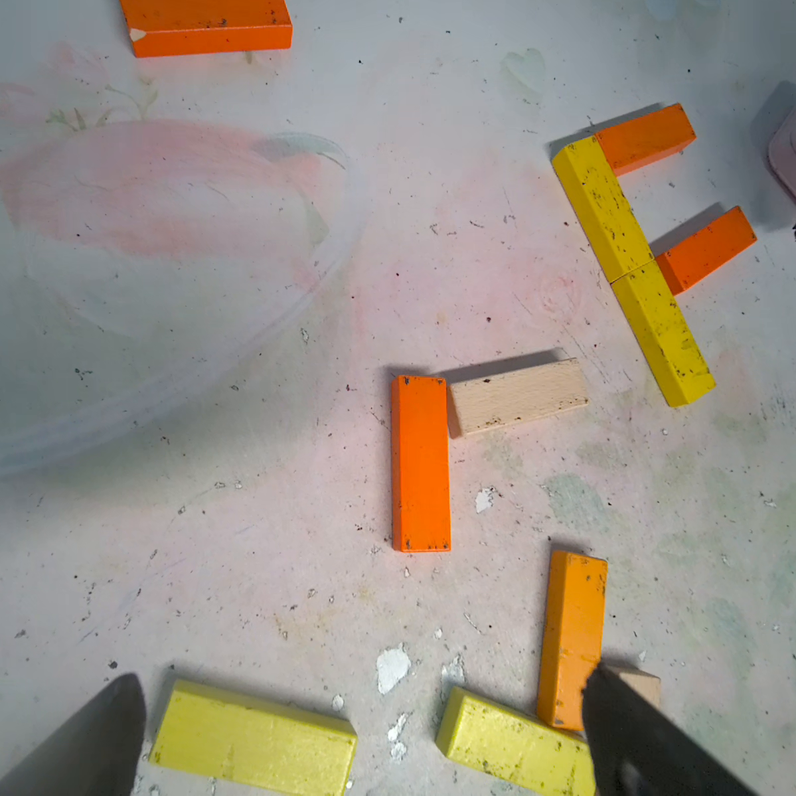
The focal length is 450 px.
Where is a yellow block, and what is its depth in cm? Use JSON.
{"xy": [241, 739], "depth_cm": 20.1}
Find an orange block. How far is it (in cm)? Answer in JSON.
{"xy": [419, 396], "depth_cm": 24.3}
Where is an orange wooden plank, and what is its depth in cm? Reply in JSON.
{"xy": [724, 238], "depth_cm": 31.5}
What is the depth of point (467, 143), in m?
0.29
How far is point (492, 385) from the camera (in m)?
0.26
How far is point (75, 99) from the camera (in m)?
0.23
